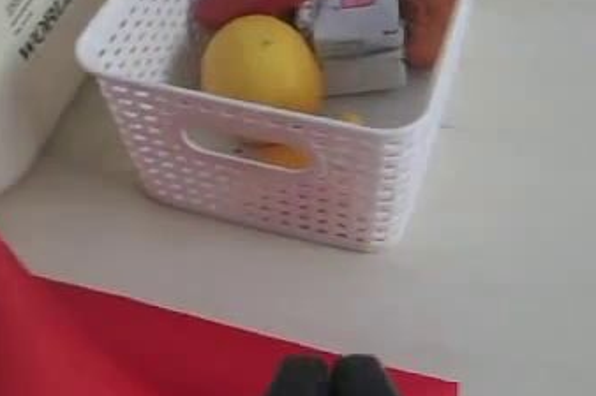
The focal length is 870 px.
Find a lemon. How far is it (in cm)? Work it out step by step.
Position in the image: (260, 62)
Opposite edges: (206, 48), (319, 70)
Apparent size = √((319 − 206)² + (70 − 48)²) = 115 px
Real size ≈ 5.4 cm
Depth = focal length × real size ÷ apparent size = 870 × 5.4 ÷ 115 = 40.9 cm
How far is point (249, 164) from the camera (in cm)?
36.0
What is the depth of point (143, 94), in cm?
34.3
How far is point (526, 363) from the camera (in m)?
0.351
